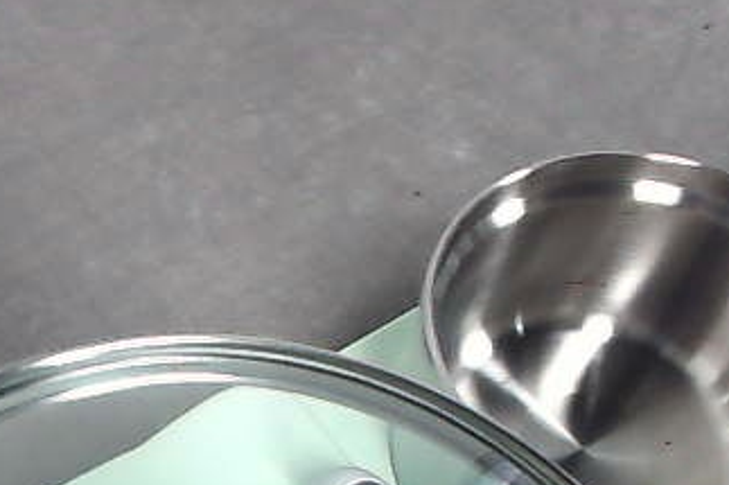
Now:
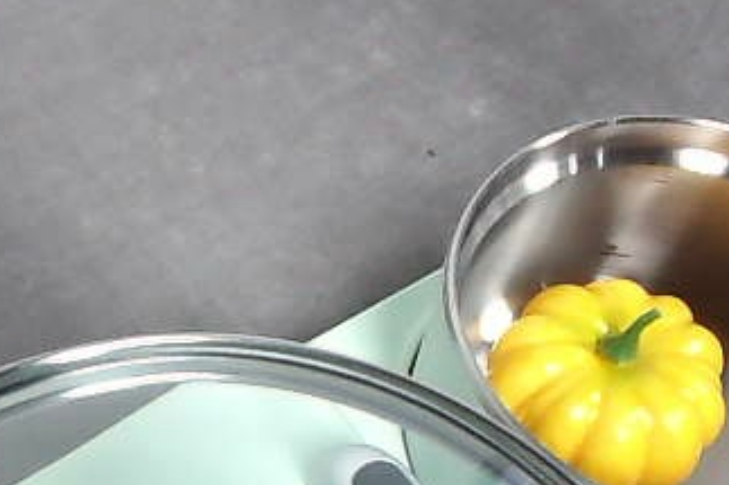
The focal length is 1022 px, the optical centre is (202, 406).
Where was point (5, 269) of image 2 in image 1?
[13, 309]
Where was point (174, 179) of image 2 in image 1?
[173, 221]
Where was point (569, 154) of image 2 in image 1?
[537, 190]
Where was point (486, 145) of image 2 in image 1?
[469, 185]
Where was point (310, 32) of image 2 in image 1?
[300, 81]
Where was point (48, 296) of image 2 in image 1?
[54, 334]
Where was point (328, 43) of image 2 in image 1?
[317, 92]
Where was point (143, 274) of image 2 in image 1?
[144, 311]
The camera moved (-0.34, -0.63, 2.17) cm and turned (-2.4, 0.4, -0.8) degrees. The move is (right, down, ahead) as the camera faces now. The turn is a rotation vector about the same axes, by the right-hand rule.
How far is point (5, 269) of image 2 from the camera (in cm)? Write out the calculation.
Match in image 1: (13, 309)
Lens distortion: small
Without the rotation = (13, 309) rotated by (2.4, -0.4, 0.8) degrees = (6, 263)
Parallax in y = 263 - 269 = -6 px, too small to triangulate
Estimated depth ≈ 50.5 cm
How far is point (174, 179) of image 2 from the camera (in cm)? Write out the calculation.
Match in image 1: (173, 221)
Lens distortion: small
Without the rotation = (173, 221) rotated by (2.4, -0.4, 0.8) degrees = (168, 176)
Parallax in x = 168 - 174 = -6 px, too small to triangulate
Estimated depth ≈ 52.9 cm
